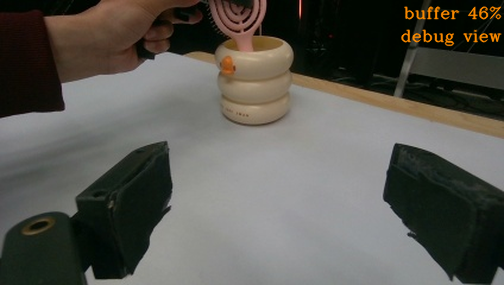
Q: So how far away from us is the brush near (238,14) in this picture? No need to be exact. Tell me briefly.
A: 31 centimeters or so.
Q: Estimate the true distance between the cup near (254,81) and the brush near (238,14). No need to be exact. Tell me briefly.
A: Looks like 8 centimeters.
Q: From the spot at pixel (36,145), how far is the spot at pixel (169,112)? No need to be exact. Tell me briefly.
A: The distance is about 17 centimeters.
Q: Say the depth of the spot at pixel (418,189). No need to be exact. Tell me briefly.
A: Close to 8 centimeters.
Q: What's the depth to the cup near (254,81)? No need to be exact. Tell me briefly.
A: 32 centimeters, roughly.
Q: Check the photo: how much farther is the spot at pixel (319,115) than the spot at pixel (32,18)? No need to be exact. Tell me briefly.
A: It's 16 centimeters deeper.
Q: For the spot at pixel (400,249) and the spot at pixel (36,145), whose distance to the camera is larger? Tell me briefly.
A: Farther: the spot at pixel (36,145)
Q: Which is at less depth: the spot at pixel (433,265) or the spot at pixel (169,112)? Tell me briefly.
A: Should be the spot at pixel (433,265).
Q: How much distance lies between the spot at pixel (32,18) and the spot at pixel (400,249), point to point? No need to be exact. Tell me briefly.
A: Estimated: 35 centimeters.
